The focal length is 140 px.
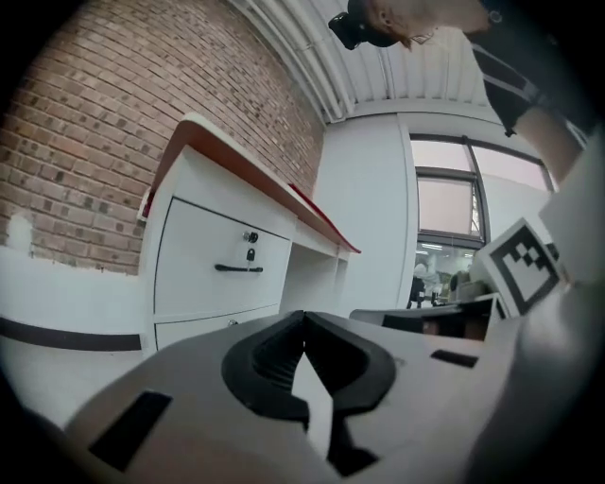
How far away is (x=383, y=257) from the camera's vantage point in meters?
1.21

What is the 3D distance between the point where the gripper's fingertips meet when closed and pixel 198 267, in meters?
0.20

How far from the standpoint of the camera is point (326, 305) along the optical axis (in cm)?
81.8

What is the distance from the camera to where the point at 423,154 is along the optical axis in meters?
1.40

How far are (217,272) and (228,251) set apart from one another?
4.3 cm

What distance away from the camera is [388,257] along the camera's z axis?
3.900 feet

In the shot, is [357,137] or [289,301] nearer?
[289,301]

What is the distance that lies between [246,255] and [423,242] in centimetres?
174.4

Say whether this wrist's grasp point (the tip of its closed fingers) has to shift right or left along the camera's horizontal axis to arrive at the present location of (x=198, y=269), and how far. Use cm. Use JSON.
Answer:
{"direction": "left", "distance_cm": 17.6}

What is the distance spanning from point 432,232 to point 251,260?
178.1 centimetres

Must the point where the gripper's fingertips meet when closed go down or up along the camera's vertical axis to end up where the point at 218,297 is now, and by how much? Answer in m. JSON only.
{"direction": "down", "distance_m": 0.051}

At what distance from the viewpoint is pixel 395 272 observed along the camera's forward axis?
3.713ft

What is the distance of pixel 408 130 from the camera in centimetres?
145.3

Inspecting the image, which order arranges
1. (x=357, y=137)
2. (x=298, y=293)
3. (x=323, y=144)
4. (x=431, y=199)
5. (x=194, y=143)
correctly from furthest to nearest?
(x=323, y=144) > (x=357, y=137) > (x=431, y=199) > (x=298, y=293) > (x=194, y=143)

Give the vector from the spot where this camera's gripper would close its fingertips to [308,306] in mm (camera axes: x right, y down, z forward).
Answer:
(41, 363, 762)

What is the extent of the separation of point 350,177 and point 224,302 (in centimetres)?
170.1

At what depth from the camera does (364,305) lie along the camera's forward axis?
119.5 centimetres

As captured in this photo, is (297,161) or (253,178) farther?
(297,161)

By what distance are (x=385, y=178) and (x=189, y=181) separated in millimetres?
1680

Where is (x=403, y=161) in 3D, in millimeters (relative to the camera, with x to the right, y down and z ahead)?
(1128, -895, 1261)

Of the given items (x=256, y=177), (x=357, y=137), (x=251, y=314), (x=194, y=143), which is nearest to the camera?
(x=194, y=143)

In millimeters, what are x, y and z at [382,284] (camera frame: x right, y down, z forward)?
(734, 381, 1165)

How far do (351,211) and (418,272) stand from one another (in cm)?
96.5

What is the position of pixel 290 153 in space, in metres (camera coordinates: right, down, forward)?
(-0.099, -0.847, 1.241)

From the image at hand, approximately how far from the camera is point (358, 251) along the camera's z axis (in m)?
1.00

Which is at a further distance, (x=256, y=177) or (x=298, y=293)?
(x=298, y=293)

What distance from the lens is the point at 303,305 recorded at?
2.922 feet
